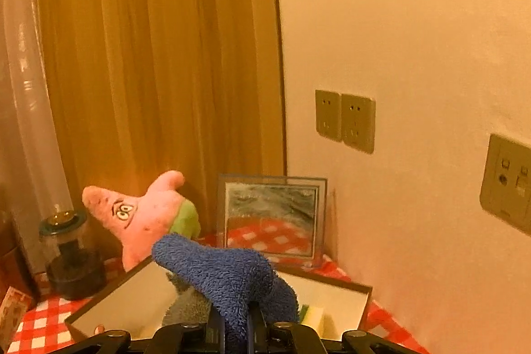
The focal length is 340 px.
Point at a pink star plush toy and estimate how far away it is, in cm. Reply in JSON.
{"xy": [137, 220], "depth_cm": 62.9}
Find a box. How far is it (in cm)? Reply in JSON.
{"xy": [135, 304], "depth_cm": 51.6}
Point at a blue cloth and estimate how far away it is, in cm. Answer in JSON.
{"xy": [233, 277], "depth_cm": 11.9}
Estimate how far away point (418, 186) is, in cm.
42.1
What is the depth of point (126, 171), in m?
0.680
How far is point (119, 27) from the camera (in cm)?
55.0
